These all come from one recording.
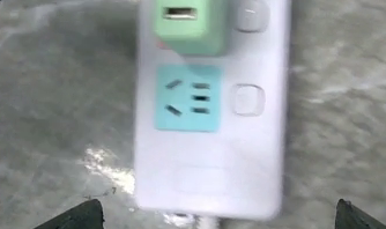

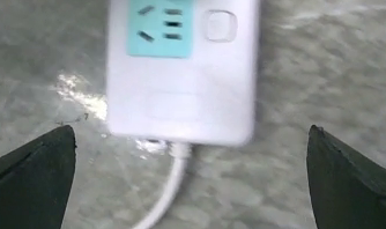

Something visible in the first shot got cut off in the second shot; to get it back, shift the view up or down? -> up
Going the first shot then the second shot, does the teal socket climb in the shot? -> yes
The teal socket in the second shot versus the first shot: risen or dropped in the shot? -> risen
